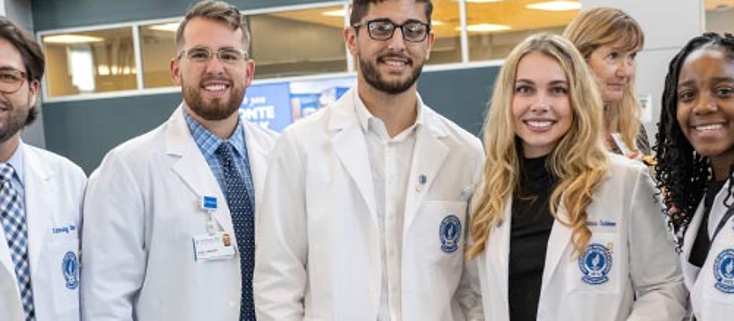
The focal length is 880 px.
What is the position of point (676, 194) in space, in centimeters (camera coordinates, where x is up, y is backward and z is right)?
(-11, -285, 100)

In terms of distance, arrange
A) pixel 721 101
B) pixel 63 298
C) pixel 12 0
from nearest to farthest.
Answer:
pixel 721 101 < pixel 63 298 < pixel 12 0

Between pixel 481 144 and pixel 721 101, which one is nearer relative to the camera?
pixel 721 101

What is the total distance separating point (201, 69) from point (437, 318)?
1343 millimetres

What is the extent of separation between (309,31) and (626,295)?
11.3 meters

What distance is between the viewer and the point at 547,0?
12.5m

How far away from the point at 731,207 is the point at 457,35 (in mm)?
10644

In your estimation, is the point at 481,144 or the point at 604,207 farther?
the point at 481,144

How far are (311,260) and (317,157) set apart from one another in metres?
0.37

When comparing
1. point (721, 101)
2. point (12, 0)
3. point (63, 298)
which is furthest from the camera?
point (12, 0)

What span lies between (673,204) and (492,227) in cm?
59

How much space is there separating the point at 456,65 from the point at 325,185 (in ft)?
32.8

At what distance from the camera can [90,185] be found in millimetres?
3311

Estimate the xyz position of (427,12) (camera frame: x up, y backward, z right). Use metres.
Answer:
(0.54, -3.24, 0.22)

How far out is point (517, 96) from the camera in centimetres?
302

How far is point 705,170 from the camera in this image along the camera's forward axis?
283cm

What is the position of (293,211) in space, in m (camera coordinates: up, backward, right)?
(-0.18, -3.12, -0.26)

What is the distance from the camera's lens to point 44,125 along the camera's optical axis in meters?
15.1

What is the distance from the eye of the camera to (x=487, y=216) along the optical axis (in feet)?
9.77

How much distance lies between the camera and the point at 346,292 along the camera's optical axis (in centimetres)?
300

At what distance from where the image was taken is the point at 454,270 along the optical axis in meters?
3.14

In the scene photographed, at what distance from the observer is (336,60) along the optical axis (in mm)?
13679
